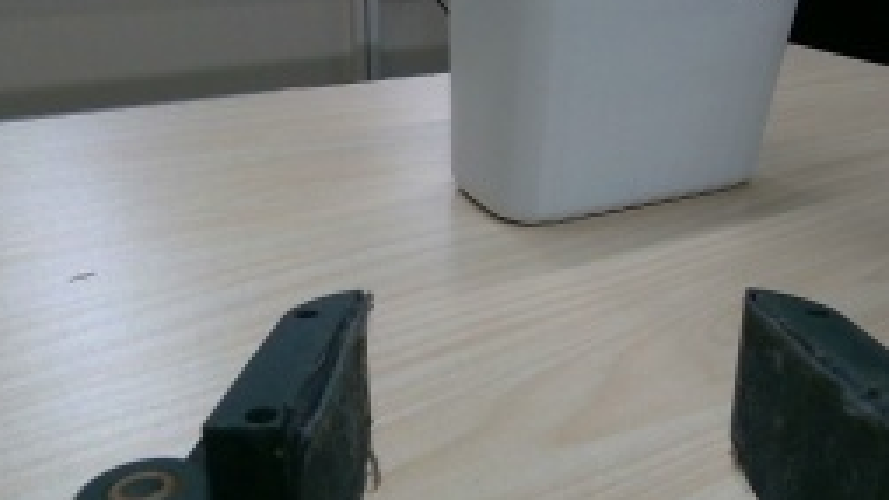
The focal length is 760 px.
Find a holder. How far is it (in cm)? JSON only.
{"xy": [617, 64], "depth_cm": 29.0}
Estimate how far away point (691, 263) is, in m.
0.293
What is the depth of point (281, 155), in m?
0.374
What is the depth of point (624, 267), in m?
0.288
